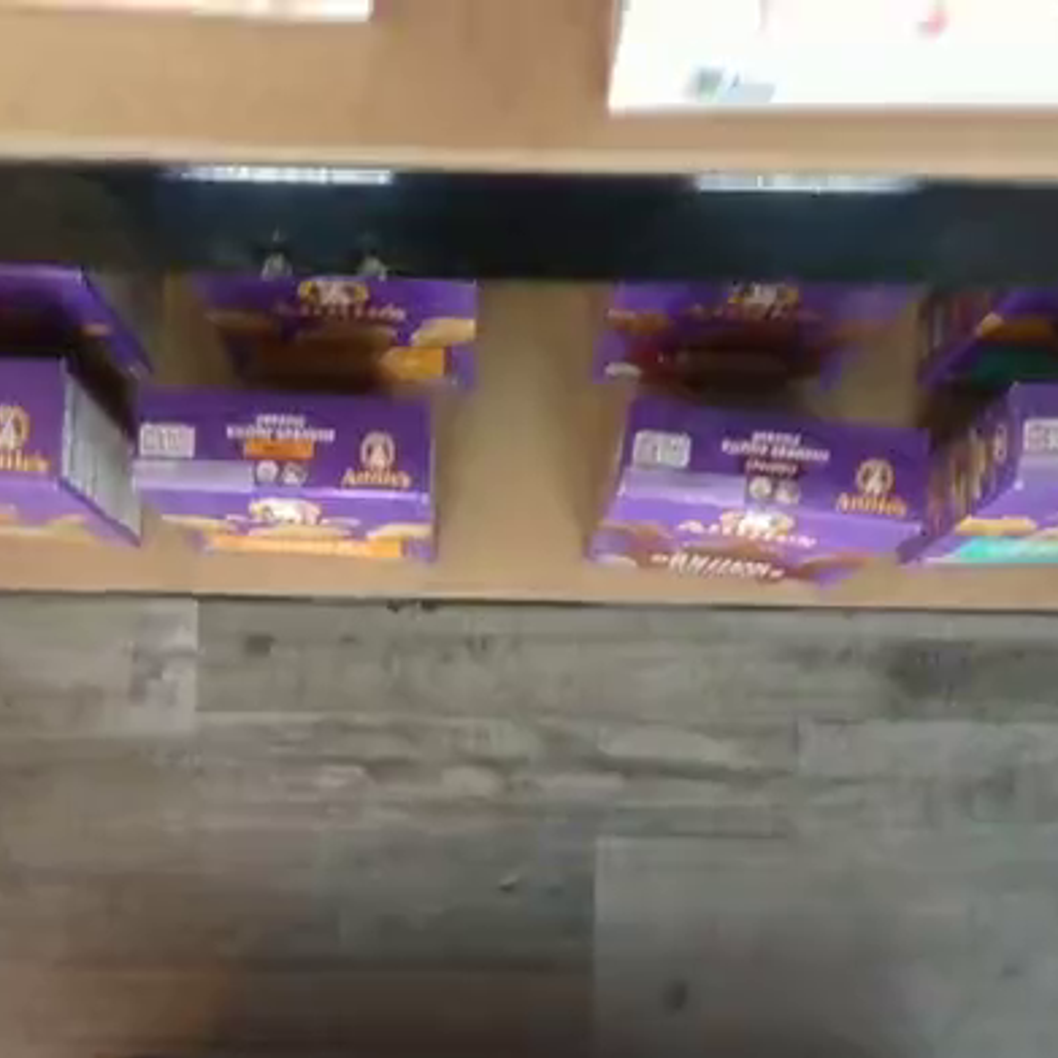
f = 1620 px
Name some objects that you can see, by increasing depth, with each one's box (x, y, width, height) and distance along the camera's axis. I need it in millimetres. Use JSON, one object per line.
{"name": "purple snack box", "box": [590, 395, 338, 189], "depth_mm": 735}
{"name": "purple snack box", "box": [135, 390, 298, 170], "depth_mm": 742}
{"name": "purple snack box", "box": [598, 281, 317, 109], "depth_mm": 826}
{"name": "purple snack box", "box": [198, 276, 281, 116], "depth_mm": 836}

